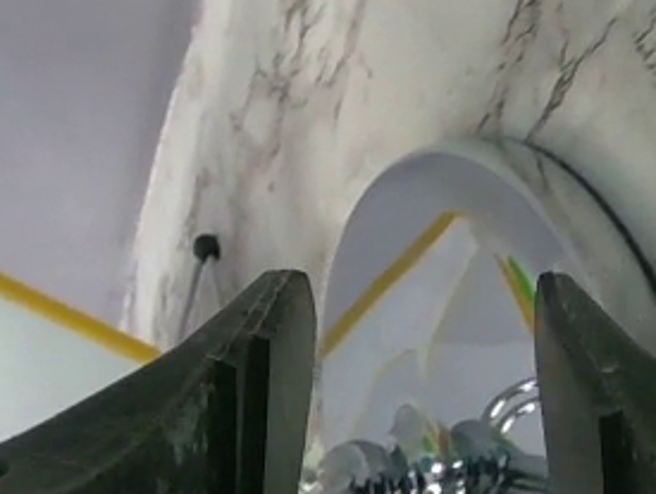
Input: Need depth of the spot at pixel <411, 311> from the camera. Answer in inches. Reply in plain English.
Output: The range from the camera to the spot at pixel <411, 311> is 9.3in.
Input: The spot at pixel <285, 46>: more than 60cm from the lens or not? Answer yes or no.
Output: No
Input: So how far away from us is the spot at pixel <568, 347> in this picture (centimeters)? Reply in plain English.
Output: From the lens, the spot at pixel <568, 347> is about 10.5cm away.
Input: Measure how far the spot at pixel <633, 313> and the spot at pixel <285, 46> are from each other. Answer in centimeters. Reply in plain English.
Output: The distance of the spot at pixel <633, 313> from the spot at pixel <285, 46> is about 23.1cm.
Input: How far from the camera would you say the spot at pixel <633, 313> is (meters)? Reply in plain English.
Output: From the viewpoint of this photo, the spot at pixel <633, 313> is 0.156m away.
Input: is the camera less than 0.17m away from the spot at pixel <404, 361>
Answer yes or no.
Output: No
